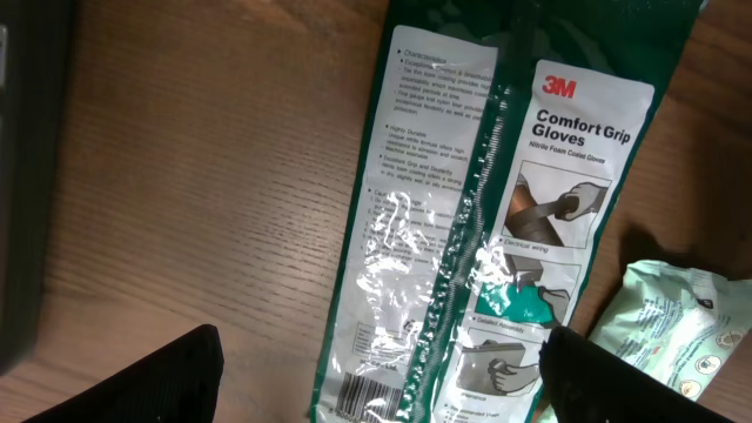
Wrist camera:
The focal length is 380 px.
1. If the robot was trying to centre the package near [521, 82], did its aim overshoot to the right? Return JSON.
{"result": "no"}
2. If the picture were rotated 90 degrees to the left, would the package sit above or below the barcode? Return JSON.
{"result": "above"}
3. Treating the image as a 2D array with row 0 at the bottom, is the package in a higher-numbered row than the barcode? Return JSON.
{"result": "yes"}
